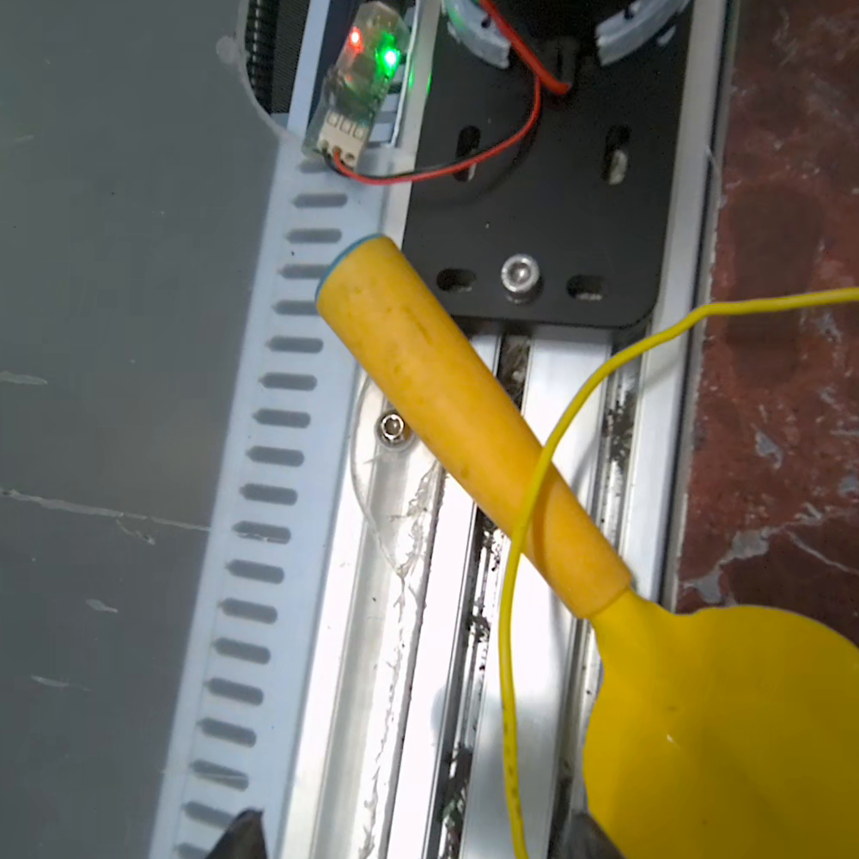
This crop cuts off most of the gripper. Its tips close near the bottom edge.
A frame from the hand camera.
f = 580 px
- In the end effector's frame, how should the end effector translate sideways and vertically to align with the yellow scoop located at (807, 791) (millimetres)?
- right 90 millimetres, down 22 millimetres
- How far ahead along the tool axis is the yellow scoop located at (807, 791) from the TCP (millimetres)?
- 25 millimetres
